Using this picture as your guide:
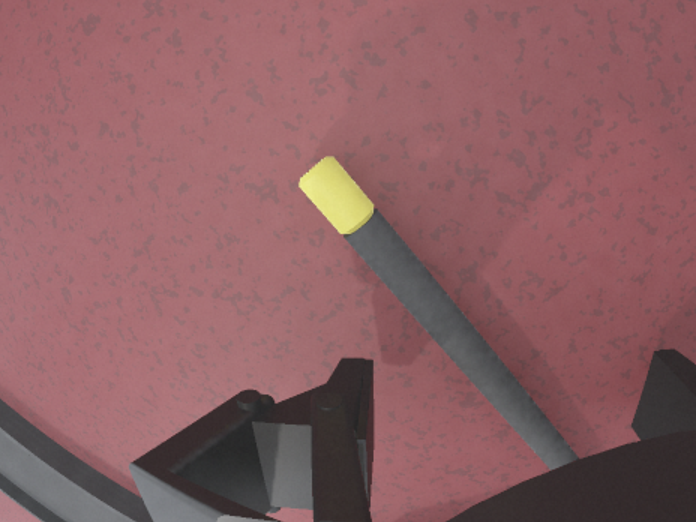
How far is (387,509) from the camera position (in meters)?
0.138

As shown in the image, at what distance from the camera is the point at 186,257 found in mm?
105

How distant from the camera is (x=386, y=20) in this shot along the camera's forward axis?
74 millimetres

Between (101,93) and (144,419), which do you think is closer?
(101,93)

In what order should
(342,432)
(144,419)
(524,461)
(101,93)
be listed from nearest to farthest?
(342,432)
(101,93)
(524,461)
(144,419)

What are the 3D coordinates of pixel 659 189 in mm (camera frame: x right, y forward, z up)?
(64, 76, 15)

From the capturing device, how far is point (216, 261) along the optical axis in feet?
0.340

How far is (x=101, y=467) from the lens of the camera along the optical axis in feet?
0.548

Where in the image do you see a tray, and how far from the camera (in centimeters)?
(20, 467), 19.2 centimeters

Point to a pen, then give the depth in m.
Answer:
(431,306), 0.089 m

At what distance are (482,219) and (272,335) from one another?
2.29 inches

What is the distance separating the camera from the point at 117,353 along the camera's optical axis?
12.7 cm

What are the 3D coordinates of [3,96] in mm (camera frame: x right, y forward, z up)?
(-97, 94, 45)

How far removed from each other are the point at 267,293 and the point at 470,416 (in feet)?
0.203

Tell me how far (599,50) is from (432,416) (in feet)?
0.317

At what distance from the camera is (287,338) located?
11.0 cm

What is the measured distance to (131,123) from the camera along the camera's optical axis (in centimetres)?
9.2

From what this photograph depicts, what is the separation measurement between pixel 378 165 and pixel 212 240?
0.043m
